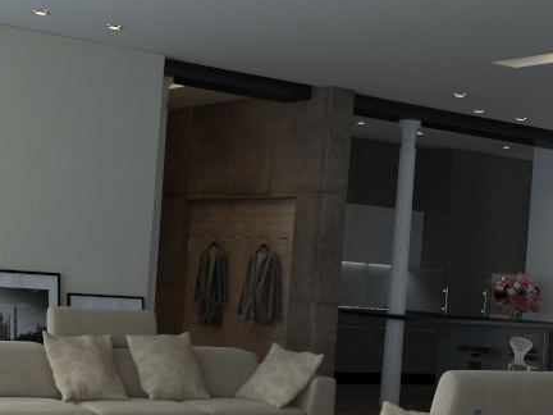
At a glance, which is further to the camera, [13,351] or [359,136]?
[359,136]

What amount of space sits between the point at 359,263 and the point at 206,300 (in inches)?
136

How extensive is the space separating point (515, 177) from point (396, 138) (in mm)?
2097

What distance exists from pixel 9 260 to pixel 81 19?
6.24ft

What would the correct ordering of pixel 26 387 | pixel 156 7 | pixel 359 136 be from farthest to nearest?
pixel 359 136
pixel 156 7
pixel 26 387

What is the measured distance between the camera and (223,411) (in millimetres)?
7111

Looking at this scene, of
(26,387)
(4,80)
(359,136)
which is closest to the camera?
(26,387)

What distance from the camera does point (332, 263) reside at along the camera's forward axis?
10.5 metres

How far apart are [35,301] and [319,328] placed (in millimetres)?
2874

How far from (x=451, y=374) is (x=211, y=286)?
7.48 metres

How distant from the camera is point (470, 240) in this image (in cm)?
1477

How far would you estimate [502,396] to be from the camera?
4512 millimetres

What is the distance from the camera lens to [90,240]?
354 inches

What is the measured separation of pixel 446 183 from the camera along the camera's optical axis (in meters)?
14.6

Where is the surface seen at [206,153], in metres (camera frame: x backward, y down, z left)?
(-12.04, -0.57, 0.74)

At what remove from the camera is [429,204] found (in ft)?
48.7

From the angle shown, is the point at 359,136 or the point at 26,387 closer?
the point at 26,387

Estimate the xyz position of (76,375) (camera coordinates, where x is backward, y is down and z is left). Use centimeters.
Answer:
(-688, 104, 123)

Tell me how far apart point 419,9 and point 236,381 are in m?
2.75

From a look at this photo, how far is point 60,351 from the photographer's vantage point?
6952 mm

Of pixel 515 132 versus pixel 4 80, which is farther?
pixel 515 132

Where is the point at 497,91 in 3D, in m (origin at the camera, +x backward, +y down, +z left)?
(-10.26, -1.01, -1.93)

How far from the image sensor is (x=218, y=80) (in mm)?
10073
